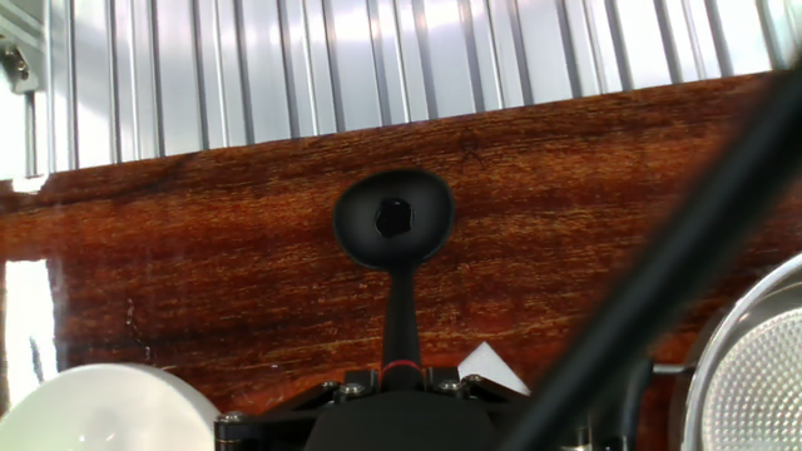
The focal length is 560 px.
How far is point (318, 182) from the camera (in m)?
0.481
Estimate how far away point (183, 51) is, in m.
0.512
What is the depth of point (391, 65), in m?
0.491
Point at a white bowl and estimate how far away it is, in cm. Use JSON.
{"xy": [109, 407], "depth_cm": 44.6}
